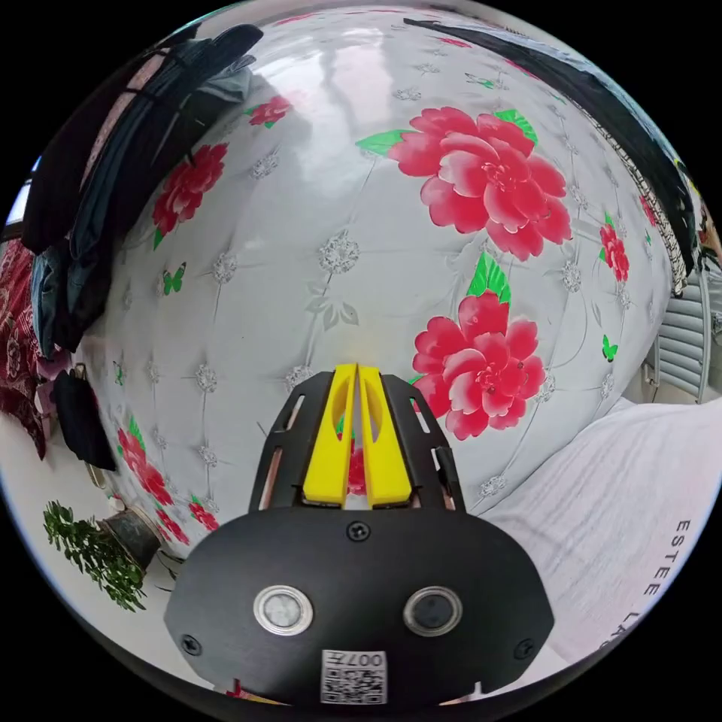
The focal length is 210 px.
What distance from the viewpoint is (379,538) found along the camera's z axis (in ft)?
0.144

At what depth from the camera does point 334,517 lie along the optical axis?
0.049 meters

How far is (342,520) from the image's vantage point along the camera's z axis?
0.048 metres

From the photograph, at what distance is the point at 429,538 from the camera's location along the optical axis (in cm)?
4.3

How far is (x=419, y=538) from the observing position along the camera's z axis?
44 mm

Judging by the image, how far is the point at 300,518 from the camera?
47 mm
